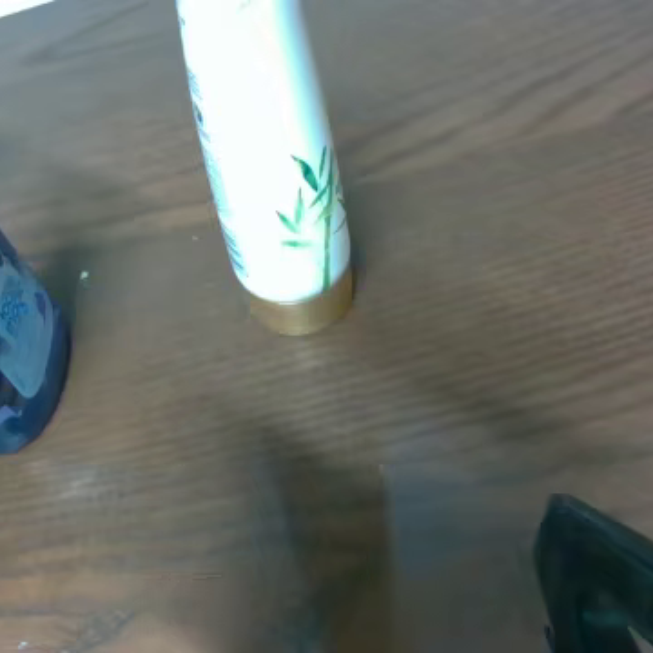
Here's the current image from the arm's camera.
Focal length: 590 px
In gripper-forward terms, how far away is the bottle near <260, 116> from the tips? Answer: 110 millimeters
Would the tool's pointing direction hit within 25 millimeters of the bottle near <260, 116>? Reply YES or NO. Answer: NO
